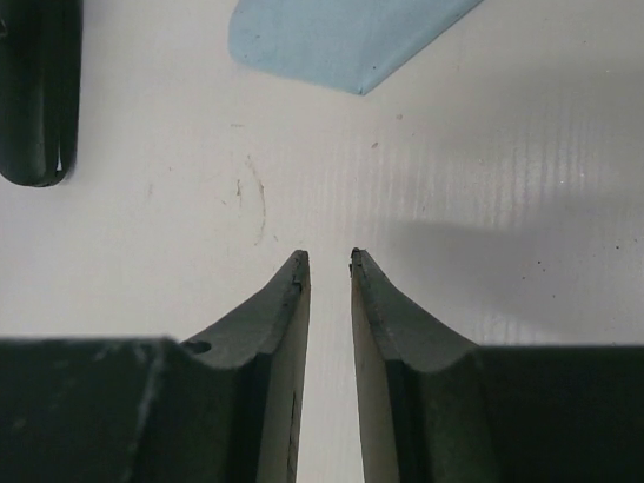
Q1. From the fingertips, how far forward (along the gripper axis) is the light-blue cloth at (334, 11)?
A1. Approx. 12 centimeters.

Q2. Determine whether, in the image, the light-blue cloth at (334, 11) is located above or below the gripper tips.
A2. Above.

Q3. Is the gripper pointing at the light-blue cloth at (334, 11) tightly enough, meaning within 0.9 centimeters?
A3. No.

